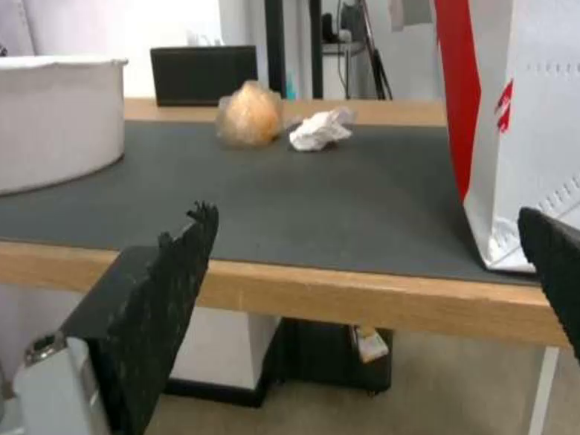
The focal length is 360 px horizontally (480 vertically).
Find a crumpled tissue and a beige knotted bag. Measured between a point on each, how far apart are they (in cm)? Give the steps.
Crumpled tissue: pixel (320, 131), depth ≈ 46.5 cm
Beige knotted bag: pixel (248, 123), depth ≈ 48.6 cm
Offset in the image plane ≈ 9.9 cm
Depth offset = 48.6 - 46.5 = 2.1 cm
Straight-line distance = sqrt(offset in the image plane^2 + depth offset^2) = sqrt(9.9^2 + 2.1^2) = 10.1 cm
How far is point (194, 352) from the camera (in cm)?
126.9
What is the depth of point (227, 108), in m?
0.498
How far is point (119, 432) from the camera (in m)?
0.078
